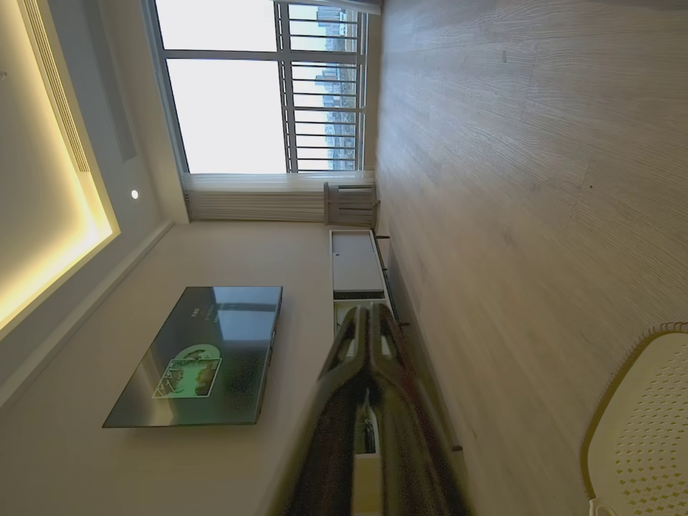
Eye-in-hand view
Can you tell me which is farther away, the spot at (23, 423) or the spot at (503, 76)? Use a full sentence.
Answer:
Seen from the camera, of the spot at (23, 423) and the spot at (503, 76) the further one is the spot at (23, 423).
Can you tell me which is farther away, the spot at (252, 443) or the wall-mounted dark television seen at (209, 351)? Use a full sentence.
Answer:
Seen from the camera, of the spot at (252, 443) and the wall-mounted dark television seen at (209, 351) the further one is the wall-mounted dark television seen at (209, 351).
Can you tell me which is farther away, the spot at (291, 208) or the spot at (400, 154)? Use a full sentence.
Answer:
Seen from the camera, of the spot at (291, 208) and the spot at (400, 154) the further one is the spot at (291, 208).
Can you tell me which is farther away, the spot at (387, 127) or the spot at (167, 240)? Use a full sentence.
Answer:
Seen from the camera, of the spot at (387, 127) and the spot at (167, 240) the further one is the spot at (167, 240).
